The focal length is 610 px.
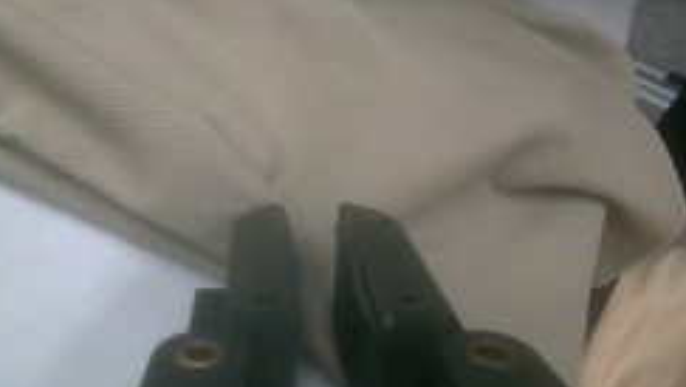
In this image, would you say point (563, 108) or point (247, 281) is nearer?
point (247, 281)

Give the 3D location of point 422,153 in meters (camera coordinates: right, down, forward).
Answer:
(0.014, -0.007, 0.116)

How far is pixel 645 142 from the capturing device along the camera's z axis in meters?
0.159

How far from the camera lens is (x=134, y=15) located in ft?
0.380

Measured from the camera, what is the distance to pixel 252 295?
0.252 ft

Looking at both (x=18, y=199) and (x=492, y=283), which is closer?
(x=18, y=199)

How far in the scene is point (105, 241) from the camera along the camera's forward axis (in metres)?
0.091

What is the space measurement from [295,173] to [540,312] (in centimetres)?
4.9

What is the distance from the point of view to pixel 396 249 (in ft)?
0.293

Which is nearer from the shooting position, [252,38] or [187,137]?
[187,137]

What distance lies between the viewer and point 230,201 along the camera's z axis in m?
0.097

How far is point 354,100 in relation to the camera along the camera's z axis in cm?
12.4

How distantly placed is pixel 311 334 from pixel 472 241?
0.039 meters

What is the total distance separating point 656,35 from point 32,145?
125.1 cm

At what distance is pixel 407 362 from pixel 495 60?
9.0 centimetres

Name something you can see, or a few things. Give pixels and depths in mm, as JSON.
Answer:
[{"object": "fabric", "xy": [247, 94], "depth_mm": 116}]

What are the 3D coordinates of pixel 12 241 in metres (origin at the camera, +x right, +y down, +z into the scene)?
(-0.051, 0.007, 0.088)

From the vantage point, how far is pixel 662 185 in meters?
0.153
